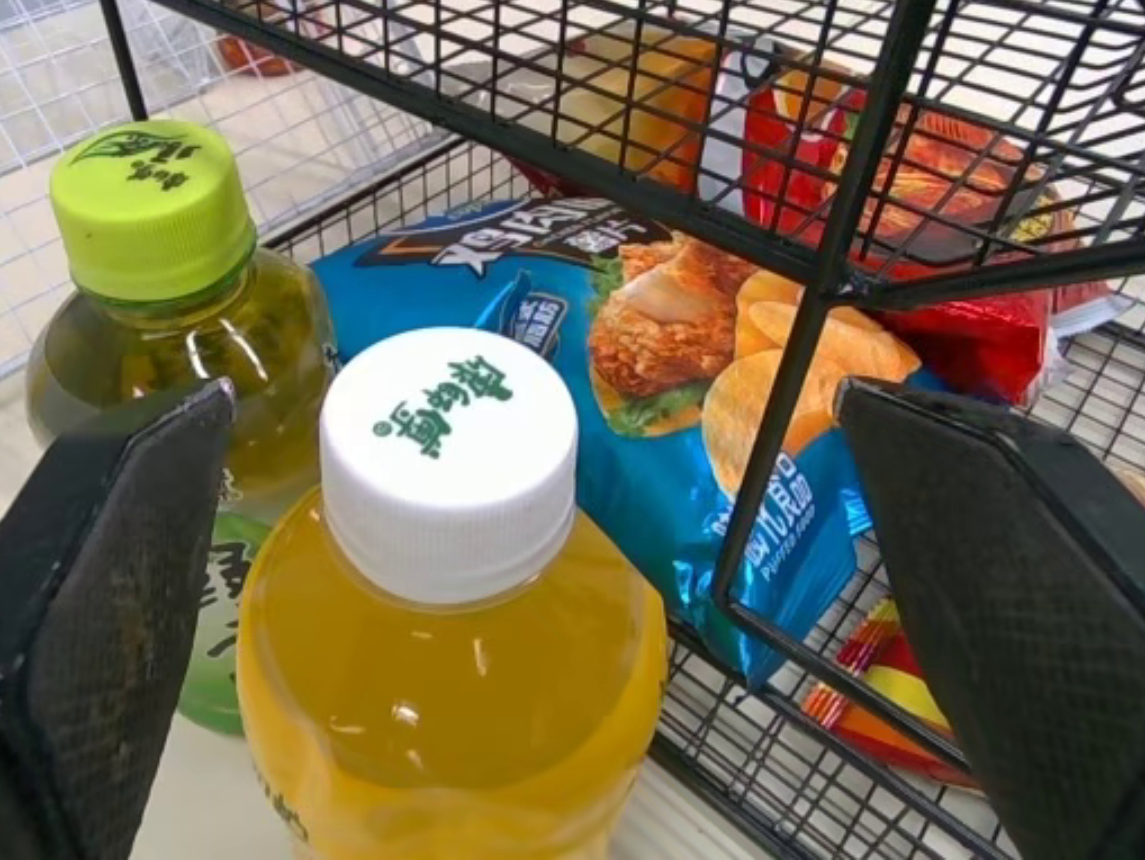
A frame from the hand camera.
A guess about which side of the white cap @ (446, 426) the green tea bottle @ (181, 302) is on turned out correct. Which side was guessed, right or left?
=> left
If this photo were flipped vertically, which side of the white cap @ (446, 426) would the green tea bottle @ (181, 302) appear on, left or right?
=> left
